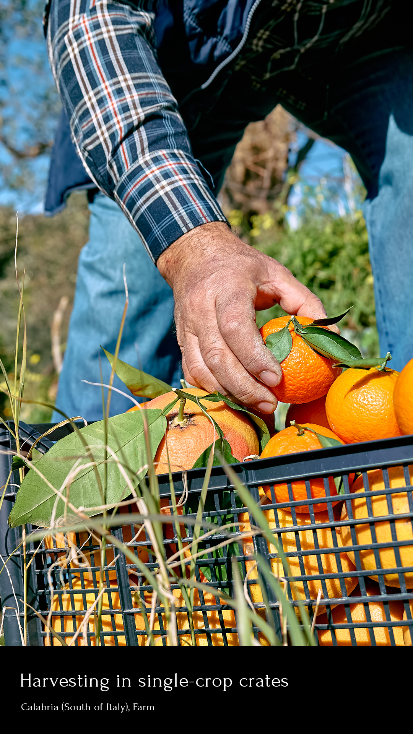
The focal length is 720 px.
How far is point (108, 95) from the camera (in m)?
0.69
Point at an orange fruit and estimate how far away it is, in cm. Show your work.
Location: (300, 559)
Edge pixels: (239, 519), (352, 589)
Span in the image = √((352 - 239)² + (589 - 519)²) = 133 px
Actual span ≈ 9.0 cm
Distance = focal length · actual span / span in the image = 720 · 9.0 / 133 = 48.7 cm
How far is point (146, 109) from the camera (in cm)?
68.4
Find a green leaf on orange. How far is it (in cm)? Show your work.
Location: (85, 480)
Edge pixels: (9, 518), (165, 418)
Span in the image = √((165 - 9)² + (518 - 418)²) = 185 px
Actual span ≈ 13.1 cm
Distance = focal length · actual span / span in the image = 720 · 13.1 / 185 = 51.0 cm
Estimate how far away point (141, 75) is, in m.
0.70
